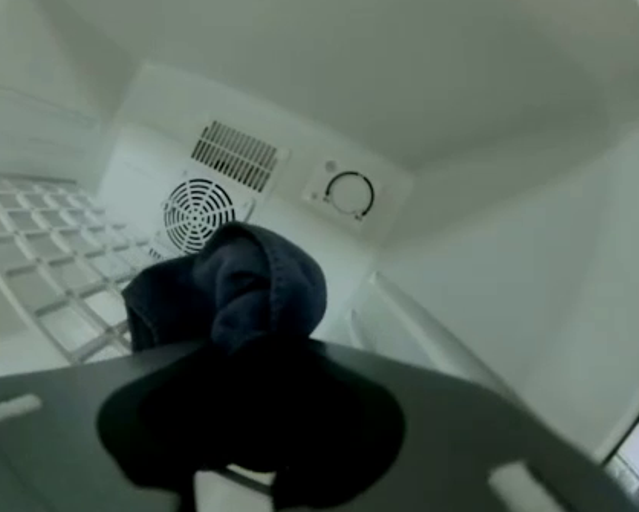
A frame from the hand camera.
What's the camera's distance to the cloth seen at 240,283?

Roughly 0.097 m.

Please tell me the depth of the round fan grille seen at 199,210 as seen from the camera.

Roughly 0.204 m.

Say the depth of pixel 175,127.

Roughly 0.181 m.

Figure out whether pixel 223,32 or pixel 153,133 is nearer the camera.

Pixel 223,32.

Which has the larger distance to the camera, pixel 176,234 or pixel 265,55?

Pixel 176,234.

